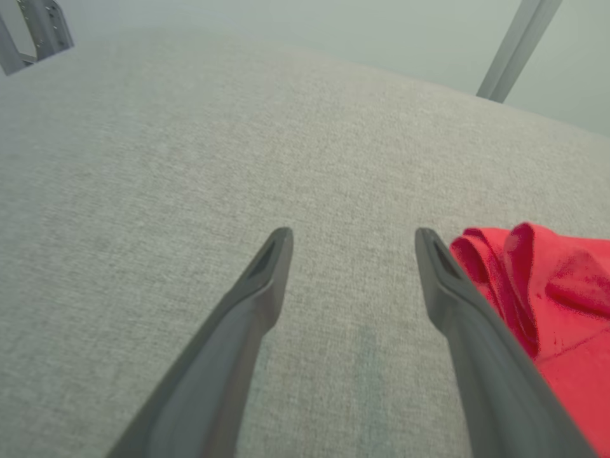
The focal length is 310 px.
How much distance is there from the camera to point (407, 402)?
120 mm

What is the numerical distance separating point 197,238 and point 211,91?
146mm

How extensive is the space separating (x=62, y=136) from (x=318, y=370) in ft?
0.67

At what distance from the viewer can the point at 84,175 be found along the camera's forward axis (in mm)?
180

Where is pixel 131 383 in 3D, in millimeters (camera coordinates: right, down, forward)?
(-63, 56, 120)

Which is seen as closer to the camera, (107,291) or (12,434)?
(12,434)

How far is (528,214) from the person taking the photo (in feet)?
0.62

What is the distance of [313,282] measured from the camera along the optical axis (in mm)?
148

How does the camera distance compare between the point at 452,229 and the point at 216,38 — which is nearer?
the point at 452,229

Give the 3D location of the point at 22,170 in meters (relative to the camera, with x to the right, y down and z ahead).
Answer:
(-0.151, -0.031, 0.179)

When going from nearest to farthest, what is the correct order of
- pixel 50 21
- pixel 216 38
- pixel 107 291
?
pixel 107 291 → pixel 216 38 → pixel 50 21

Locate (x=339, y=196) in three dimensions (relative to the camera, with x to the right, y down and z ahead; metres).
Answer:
(0.021, -0.019, 0.184)

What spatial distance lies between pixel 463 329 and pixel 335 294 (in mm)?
79

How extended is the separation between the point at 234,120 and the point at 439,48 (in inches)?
20.94

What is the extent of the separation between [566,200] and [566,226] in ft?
0.10

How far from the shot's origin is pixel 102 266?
0.482 feet

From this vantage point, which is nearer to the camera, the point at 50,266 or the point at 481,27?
the point at 50,266

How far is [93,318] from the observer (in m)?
0.13

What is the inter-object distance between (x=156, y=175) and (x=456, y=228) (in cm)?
17.5

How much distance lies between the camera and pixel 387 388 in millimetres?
123

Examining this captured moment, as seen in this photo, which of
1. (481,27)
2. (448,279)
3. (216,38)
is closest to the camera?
(448,279)

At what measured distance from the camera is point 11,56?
2.084ft

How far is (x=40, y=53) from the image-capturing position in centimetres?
73.9
